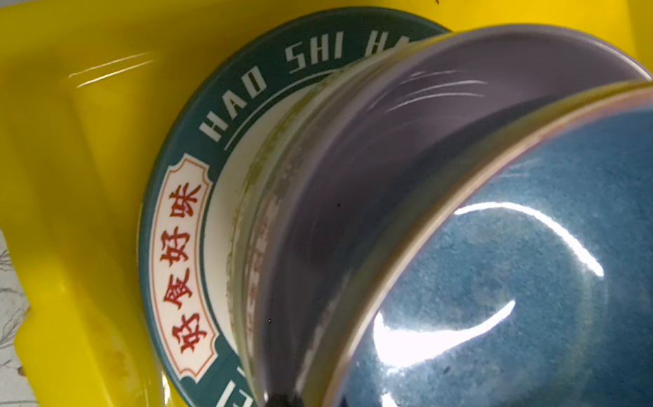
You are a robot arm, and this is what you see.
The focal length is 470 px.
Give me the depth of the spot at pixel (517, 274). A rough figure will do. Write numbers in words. Fourteen centimetres
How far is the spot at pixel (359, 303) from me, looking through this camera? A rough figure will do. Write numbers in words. Eight centimetres
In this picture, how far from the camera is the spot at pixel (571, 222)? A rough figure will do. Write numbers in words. Fourteen centimetres
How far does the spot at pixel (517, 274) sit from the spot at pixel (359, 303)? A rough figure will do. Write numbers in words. Eight centimetres
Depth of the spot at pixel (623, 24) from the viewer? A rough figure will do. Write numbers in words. Thirty-one centimetres
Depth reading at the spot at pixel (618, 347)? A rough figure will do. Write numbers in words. Fifteen centimetres
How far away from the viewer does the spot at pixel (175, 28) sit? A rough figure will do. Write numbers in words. Fifteen centimetres
